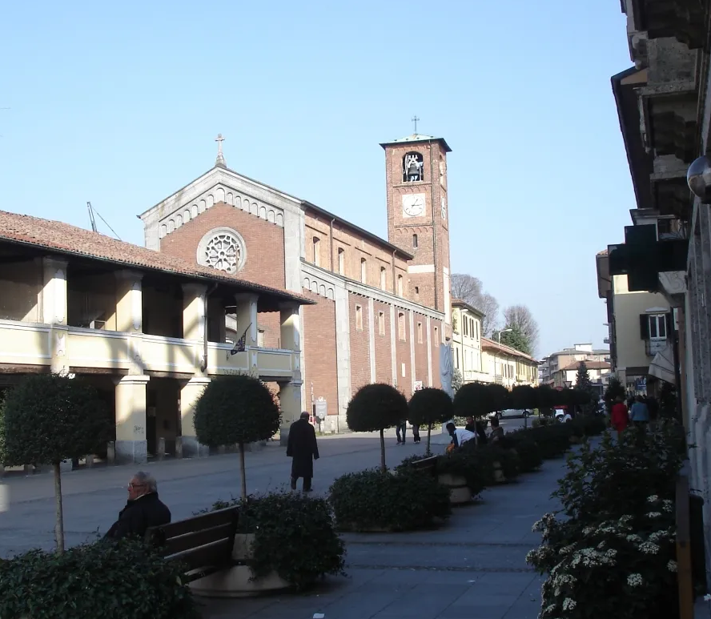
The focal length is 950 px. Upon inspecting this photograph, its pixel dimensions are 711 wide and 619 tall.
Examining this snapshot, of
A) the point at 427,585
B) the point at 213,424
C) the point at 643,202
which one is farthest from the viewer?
the point at 643,202

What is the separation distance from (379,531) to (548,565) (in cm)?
755

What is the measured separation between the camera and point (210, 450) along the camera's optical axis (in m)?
36.6

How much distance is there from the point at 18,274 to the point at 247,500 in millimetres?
22355

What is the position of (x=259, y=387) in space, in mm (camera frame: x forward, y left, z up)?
(11787, 1182, -970)

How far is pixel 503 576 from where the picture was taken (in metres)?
9.35

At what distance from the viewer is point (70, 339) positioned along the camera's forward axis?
28854mm

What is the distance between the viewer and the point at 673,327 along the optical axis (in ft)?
87.8

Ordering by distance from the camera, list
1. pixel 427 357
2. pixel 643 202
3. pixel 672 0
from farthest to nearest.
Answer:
pixel 427 357, pixel 643 202, pixel 672 0

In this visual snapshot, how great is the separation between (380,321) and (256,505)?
2089 inches

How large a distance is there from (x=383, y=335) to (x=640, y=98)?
176ft

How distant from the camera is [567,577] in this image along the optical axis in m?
4.81

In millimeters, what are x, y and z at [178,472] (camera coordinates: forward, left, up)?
(27190, 5027, -4652)

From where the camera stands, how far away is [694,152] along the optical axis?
9195 millimetres

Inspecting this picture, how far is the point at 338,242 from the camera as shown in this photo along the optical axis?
59746mm

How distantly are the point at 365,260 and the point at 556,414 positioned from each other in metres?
19.4

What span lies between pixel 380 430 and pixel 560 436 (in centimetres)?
1439

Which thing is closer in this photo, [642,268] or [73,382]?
[73,382]

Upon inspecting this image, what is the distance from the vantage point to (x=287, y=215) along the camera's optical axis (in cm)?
5214

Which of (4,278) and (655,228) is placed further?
(4,278)

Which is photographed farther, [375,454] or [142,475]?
[375,454]

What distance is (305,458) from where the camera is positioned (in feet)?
60.5

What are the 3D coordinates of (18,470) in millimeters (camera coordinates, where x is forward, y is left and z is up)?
(29116, 10262, -4896)
